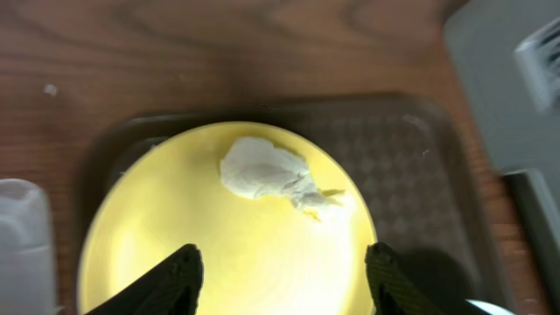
How long is a straight line from the fingertips to the white tissue seen at x=263, y=171 in inches?
4.2 inches

How long is a straight line from the fingertips to the round yellow plate seen at x=283, y=259 in inches?
4.6 inches

